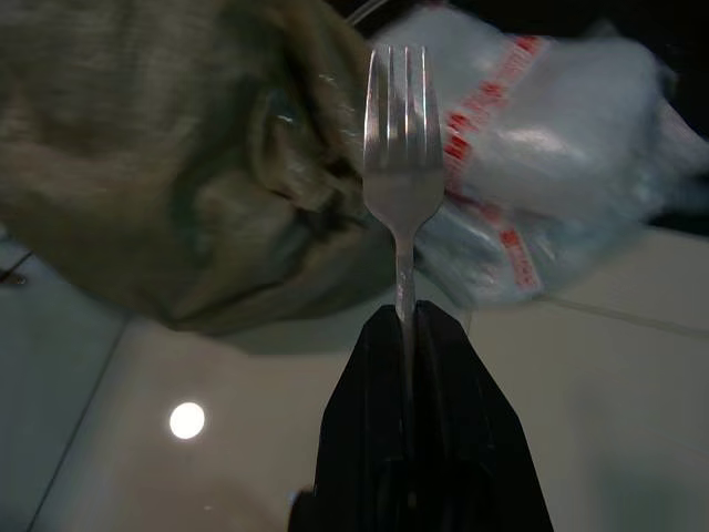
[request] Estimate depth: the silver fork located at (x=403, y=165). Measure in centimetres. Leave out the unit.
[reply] 12.9
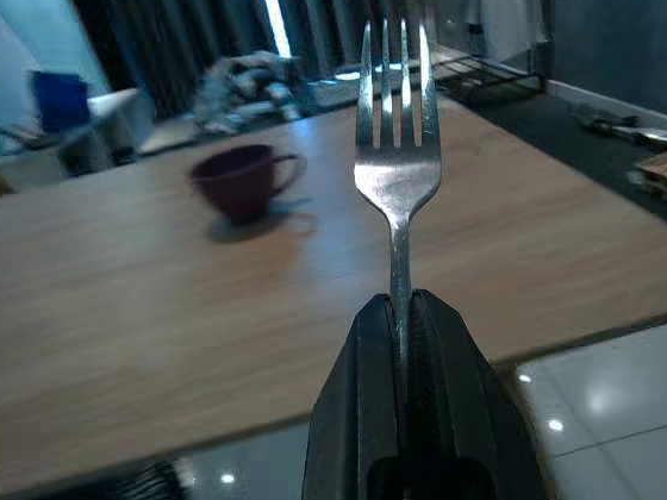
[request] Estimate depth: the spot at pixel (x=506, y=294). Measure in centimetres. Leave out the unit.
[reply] 31.9
